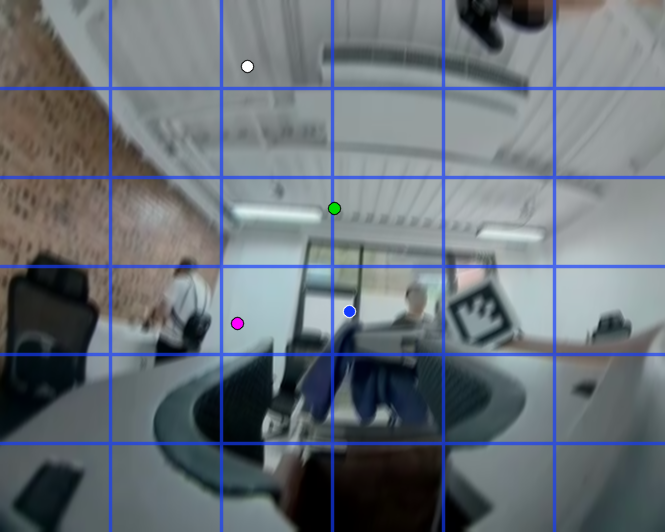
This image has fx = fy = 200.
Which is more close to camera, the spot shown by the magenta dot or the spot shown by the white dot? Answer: The spot shown by the white dot is nearer.
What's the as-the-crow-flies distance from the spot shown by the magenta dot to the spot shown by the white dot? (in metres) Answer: roughly 3.41 m
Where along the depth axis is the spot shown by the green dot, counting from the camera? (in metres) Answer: 3.06 m, roughly.
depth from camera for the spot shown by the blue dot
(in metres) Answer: Roughly 3.40 m.
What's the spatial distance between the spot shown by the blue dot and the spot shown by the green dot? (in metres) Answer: Around 1.74 m.
